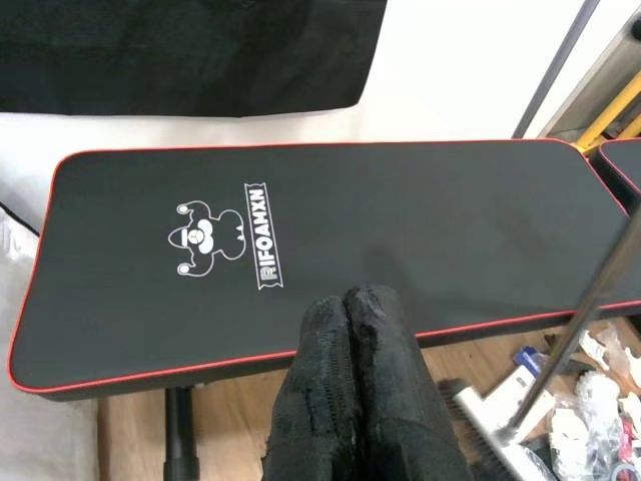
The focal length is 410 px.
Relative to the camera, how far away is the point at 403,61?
29.78 inches

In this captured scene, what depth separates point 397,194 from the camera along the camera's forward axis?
0.49 meters

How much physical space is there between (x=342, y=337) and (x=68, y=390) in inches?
12.93

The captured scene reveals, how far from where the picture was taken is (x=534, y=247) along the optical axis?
485 mm

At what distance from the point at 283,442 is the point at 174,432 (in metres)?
0.70

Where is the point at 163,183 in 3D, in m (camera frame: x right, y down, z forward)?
(-0.175, -0.061, 0.441)

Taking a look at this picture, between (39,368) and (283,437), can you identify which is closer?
(283,437)

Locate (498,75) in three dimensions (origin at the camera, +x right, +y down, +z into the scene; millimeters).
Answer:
(394, -372, 909)

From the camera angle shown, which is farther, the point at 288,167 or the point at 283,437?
the point at 288,167

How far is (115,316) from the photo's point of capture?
0.35 meters

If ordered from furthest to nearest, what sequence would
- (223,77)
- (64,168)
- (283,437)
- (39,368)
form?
(223,77) → (64,168) → (39,368) → (283,437)

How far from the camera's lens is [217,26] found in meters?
0.54

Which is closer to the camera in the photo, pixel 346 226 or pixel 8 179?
pixel 346 226

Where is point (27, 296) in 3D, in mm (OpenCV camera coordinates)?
(-261, 49, 354)

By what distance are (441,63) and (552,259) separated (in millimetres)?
497

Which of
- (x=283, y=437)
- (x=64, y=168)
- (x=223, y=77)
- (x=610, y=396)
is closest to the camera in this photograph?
(x=283, y=437)

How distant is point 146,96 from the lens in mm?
579

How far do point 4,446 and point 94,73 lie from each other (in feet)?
1.53

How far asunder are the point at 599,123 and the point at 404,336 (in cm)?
146.4

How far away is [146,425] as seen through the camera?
0.68 m

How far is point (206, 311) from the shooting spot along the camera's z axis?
1.204 feet

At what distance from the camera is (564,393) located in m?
0.86

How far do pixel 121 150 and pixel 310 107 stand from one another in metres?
0.34
